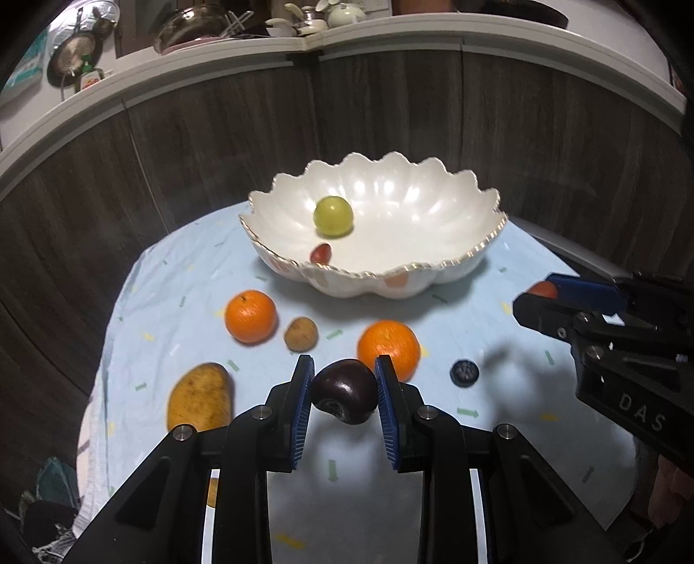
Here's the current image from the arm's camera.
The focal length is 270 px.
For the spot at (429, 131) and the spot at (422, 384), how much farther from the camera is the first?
~256 millimeters
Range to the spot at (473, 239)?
~250 millimeters
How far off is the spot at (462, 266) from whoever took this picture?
~190 millimeters
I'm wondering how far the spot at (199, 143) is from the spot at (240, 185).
~140 millimeters
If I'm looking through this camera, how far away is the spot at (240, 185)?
~521 millimeters
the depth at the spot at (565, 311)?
~89 millimeters
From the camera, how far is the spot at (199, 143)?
~402 millimeters
